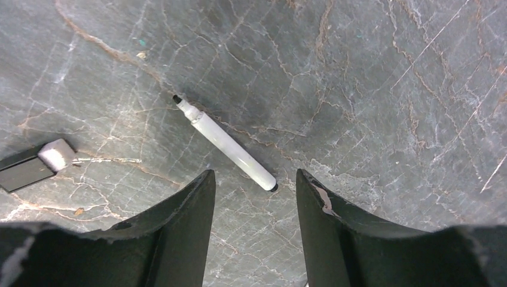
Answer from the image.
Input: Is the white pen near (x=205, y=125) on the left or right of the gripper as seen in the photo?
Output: Left
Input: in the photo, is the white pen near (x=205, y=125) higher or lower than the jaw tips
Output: Higher
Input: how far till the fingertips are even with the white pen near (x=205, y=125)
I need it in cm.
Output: About 1.5 centimeters
